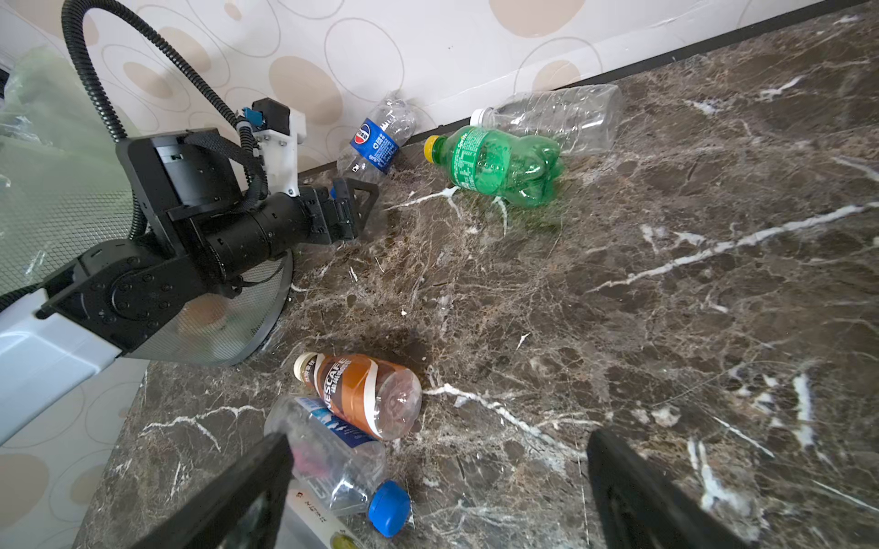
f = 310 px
1. When the brown Nescafe bottle located at column 362, row 395 is moved to the green Sprite bottle located at column 499, row 166, does it go right or left in the photo?
right
2. can you tell me if the brown Nescafe bottle located at column 362, row 395 is down or up from the green Sprite bottle located at column 499, row 166 in the picture?
down
